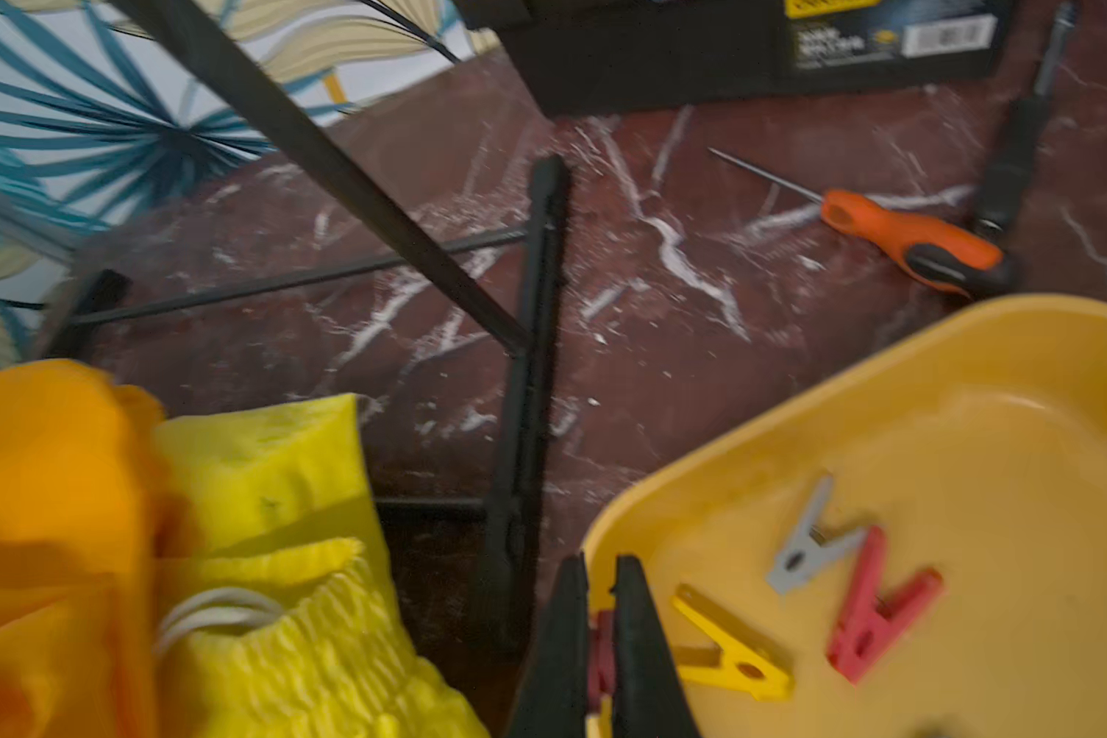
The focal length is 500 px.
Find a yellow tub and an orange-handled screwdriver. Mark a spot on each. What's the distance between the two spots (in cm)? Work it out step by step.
Yellow tub: at (1062, 461), depth ≈ 21.3 cm
Orange-handled screwdriver: at (944, 256), depth ≈ 24.8 cm
Gap across the image ≈ 8.9 cm
Depth gap = 24.8 - 21.3 = 3.5 cm
Distance = sqrt(gap across the image^2 + depth gap^2) = sqrt(8.9^2 + 3.5^2) = 9.6 cm
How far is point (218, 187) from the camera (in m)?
0.627
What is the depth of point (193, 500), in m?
0.216
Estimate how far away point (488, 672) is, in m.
0.262
